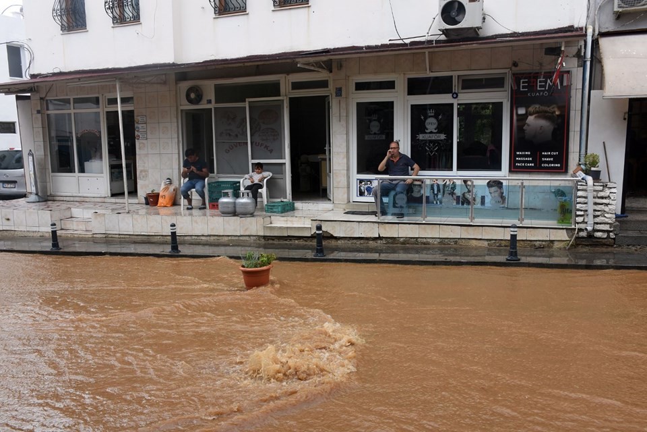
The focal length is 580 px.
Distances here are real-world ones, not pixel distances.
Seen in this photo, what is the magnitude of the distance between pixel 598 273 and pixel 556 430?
5.05 meters

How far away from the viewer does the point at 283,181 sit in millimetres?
14336

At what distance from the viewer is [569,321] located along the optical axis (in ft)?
23.6

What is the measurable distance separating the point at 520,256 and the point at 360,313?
3876 mm

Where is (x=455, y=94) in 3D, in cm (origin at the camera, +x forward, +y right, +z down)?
(1230, 282, -259)

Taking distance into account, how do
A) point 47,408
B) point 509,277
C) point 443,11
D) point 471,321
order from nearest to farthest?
point 47,408 → point 471,321 → point 509,277 → point 443,11

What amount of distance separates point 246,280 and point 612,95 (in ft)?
24.0

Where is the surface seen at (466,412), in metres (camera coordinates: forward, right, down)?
(5.14, 1.27, 1.75)

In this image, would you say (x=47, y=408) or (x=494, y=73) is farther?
(x=494, y=73)

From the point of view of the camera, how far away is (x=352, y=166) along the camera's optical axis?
523 inches

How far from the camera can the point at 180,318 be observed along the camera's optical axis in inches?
313

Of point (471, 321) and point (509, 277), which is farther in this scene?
point (509, 277)

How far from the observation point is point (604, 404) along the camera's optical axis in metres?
5.19

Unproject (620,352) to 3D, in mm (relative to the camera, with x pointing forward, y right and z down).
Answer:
(6262, 3216, 1478)

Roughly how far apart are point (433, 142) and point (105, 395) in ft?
29.4

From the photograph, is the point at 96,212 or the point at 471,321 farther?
the point at 96,212

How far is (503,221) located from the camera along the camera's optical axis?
11062 mm

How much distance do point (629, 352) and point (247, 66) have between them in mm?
10952

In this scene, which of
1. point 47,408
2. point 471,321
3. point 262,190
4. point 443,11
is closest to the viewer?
point 47,408

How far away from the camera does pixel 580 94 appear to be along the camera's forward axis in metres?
11.4

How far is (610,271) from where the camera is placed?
923 cm

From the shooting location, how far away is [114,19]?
49.6ft

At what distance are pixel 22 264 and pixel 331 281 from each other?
663cm
